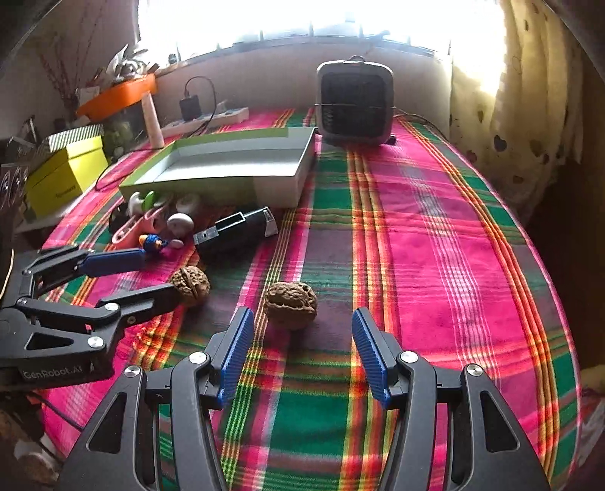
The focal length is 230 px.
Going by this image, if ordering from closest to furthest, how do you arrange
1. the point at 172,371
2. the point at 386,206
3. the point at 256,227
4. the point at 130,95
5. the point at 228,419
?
the point at 172,371 < the point at 228,419 < the point at 256,227 < the point at 386,206 < the point at 130,95

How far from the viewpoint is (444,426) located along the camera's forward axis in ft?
0.261

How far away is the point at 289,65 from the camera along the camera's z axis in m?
0.508

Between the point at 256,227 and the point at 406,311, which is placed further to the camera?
the point at 256,227

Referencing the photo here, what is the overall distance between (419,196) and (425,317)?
0.477 feet

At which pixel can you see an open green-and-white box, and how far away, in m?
(226, 162), 0.306 m

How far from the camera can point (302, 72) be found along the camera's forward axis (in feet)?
1.706

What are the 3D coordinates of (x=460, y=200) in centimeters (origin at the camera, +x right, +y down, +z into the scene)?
(18.2, -5.4, 22.1)

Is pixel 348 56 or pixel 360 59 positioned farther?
pixel 348 56

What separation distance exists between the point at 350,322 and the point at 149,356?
136 mm

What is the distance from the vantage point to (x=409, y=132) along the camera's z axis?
39.8 cm

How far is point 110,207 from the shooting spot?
0.883 feet

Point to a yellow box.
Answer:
[63, 177]

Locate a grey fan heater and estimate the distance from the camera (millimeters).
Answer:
(353, 103), 283 millimeters

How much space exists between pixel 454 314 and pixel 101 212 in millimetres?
451

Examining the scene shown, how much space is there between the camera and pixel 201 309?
0.479 feet

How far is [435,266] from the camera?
16.0cm

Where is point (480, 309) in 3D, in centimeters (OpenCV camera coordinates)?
(12.9, 4.5, 12.8)

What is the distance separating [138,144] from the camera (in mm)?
534

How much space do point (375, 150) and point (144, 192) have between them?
319mm
